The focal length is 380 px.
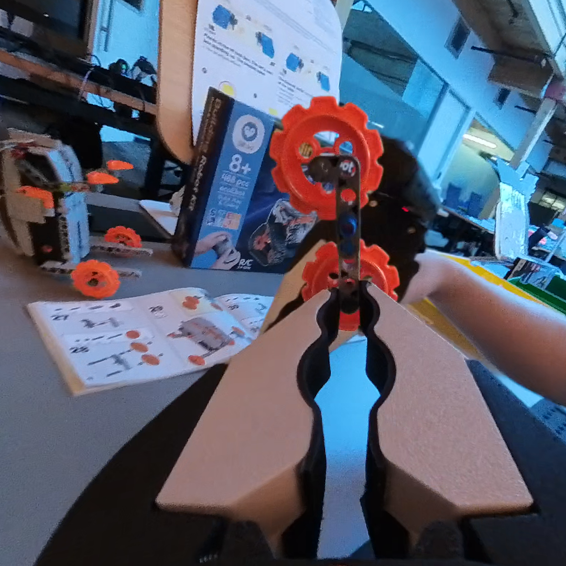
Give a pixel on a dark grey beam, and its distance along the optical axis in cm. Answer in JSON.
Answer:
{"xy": [348, 222], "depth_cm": 13.1}

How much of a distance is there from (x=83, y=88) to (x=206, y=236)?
1314mm

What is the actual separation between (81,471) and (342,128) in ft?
0.825

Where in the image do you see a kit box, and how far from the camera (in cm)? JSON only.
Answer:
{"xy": [236, 193], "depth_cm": 55.4}

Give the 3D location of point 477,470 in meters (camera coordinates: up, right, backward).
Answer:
(-0.034, 0.035, -0.060)

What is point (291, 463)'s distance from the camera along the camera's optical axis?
68mm

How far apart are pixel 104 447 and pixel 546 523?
28.2 centimetres

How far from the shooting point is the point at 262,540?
0.056 metres

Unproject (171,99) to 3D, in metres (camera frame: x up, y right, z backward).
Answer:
(0.232, -0.132, -0.568)

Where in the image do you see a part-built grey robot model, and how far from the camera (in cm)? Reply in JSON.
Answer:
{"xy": [38, 198], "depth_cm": 41.6}

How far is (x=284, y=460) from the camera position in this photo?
6.9 cm

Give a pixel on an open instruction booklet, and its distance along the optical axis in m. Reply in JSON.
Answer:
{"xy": [147, 332], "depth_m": 0.400}

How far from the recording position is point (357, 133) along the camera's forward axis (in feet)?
0.433

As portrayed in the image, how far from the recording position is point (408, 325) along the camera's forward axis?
4.06 inches

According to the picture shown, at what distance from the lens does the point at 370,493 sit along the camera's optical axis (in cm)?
28.5

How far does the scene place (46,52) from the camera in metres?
1.667

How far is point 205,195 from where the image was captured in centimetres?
53.4
